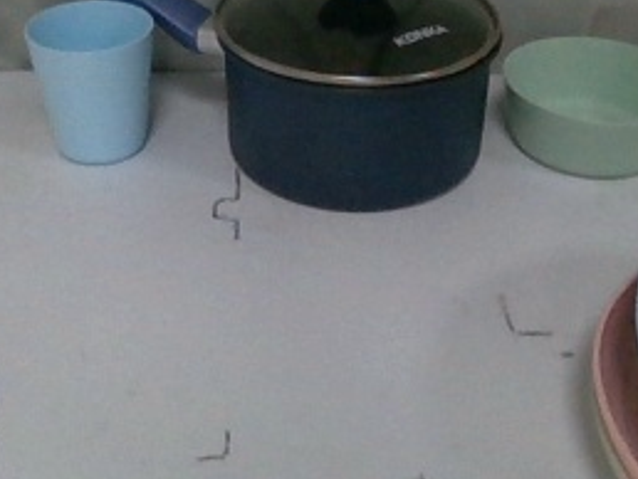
measured depth of point (x=80, y=95) (cm): 57.0
range to point (x=577, y=374) (cm): 47.1
point (x=446, y=159) depth from viewpoint (cm): 57.0
